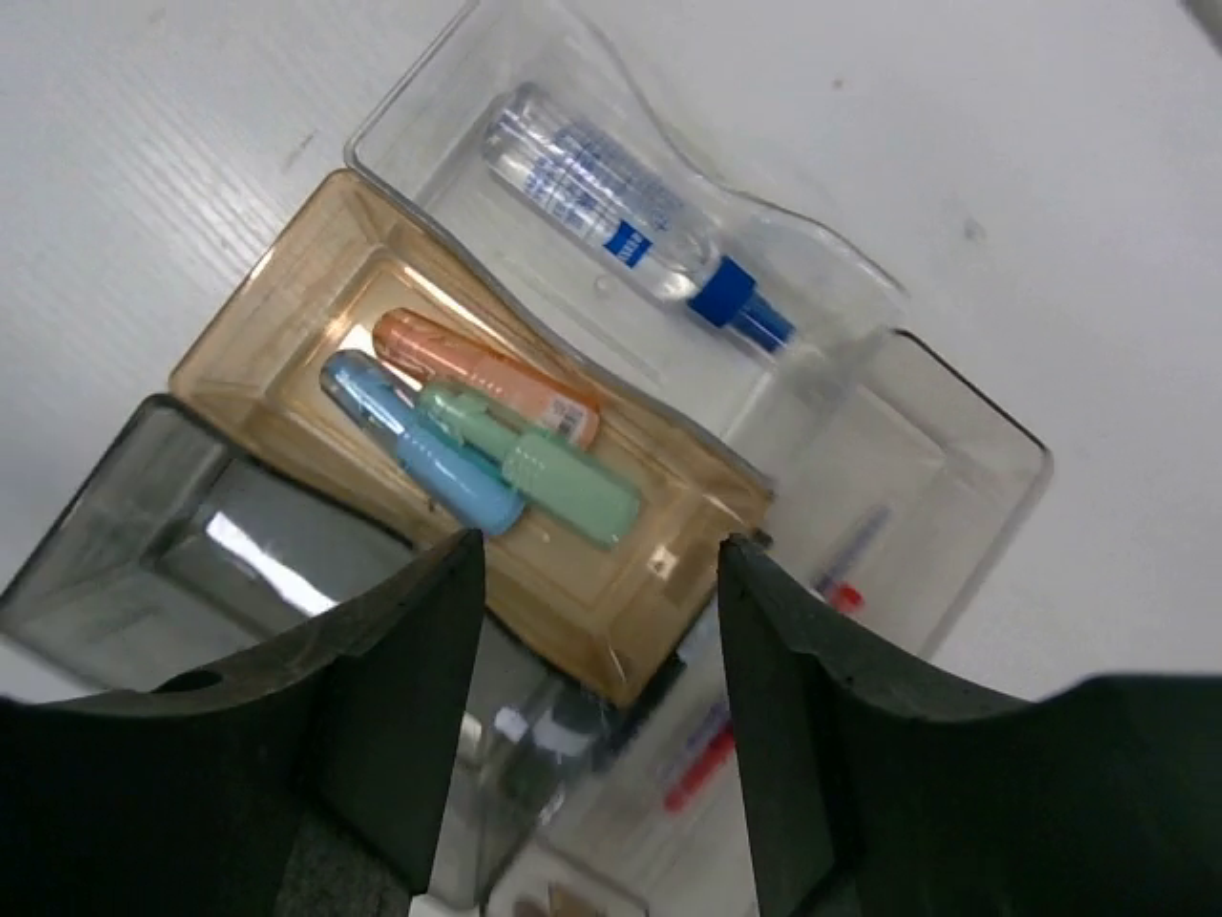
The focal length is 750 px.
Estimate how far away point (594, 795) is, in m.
0.29
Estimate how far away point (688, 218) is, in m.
0.26
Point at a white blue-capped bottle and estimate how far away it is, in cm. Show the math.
Pixel: (548, 153)
Endpoints: (494, 112), (786, 340)
Apparent size = √((786 - 494)² + (340 - 112)²) = 370 px
Actual size ≈ 12.9 cm
Distance = focal length · actual size / apparent size = 750 · 12.9 / 370 = 26.1 cm
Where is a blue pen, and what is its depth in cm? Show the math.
Pixel: (455, 476)
Endpoints: (328, 358), (511, 526)
Apparent size = √((511 - 328)² + (526 - 358)²) = 248 px
Actual size ≈ 8.7 cm
Distance = focal length · actual size / apparent size = 750 · 8.7 / 248 = 26.3 cm
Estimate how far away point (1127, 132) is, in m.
0.32
